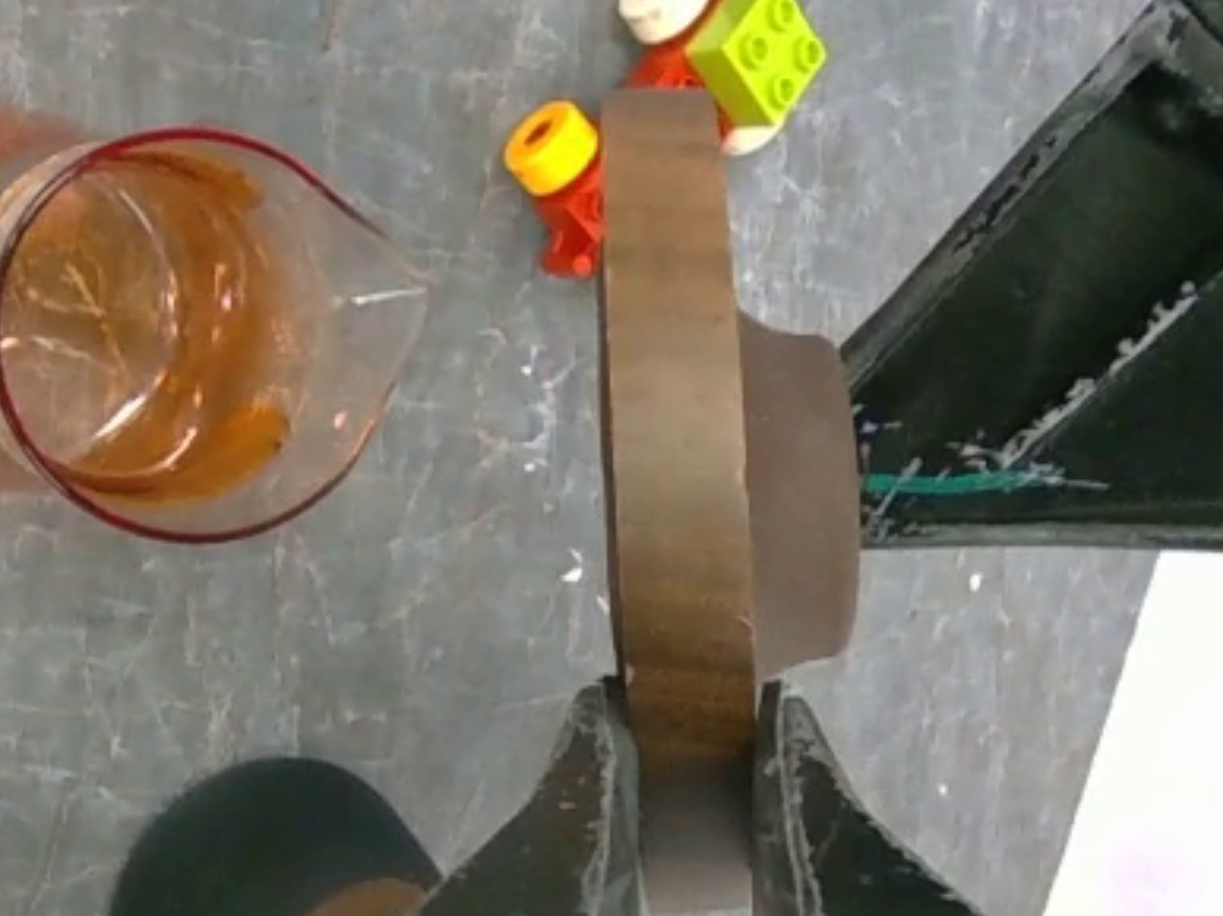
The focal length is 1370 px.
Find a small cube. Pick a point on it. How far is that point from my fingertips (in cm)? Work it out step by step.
Where the fingertips would meet: pixel (705, 717), depth ≈ 15.0 cm
Small cube: pixel (760, 52), depth ≈ 41.2 cm
Ahead = object depth - fingertip depth = 41.2 - 15.0 = 26.2 cm
Right of the fingertips ≈ 1.4 cm
Down from the fingertips ≈ -17.1 cm
Total distance = sqrt(ahead^2 + right^2 + down^2) = sqrt(26.2^2 + 1.4^2 + (-17.1)^2) = 31.3 cm
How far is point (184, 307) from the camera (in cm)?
34.7
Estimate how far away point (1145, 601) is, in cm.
72.3
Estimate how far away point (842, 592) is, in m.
0.163
